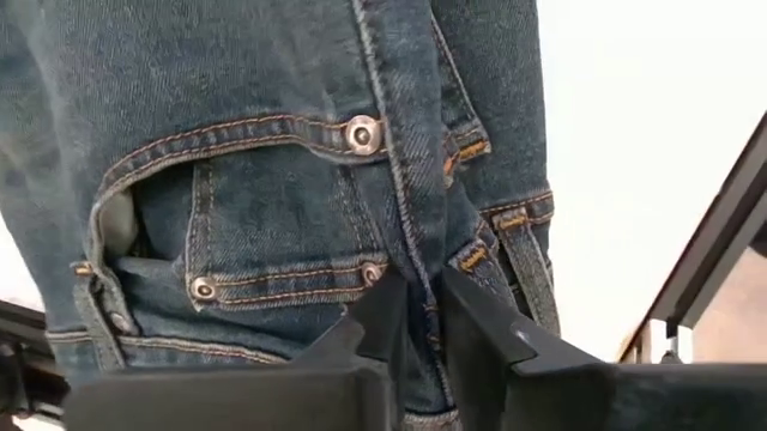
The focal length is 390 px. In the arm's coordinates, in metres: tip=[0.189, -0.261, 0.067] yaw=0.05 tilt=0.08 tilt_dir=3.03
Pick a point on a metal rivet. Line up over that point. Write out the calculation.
Metal rivet: at (363, 127)
Going straight down, the gripper lands at: (422, 287)
Offset right in the picture ≈ -0.015 m
Offset up in the picture ≈ 0.045 m
Picture right, in the arm's axes = (cos(yaw), sin(yaw)) = (cos(0.05), sin(0.05)) = (0.999, 0.050)
Picture up, in the arm's axes = (-sin(yaw), cos(yaw)) = (-0.050, 0.999)
Move = offset right × picture right + offset up × picture up = -0.015 × (0.999, 0.050) + 0.045 × (-0.050, 0.999) = (-0.017, 0.044) m
Target = tip + move = (0.189, -0.261) + (-0.017, 0.044) = (0.172, -0.217) m
Length of the move = √((-0.017)² + 0.044²) = 0.047 m
Already lined up (within 0.02 m)? 0.047 ≥ 0.02, so no
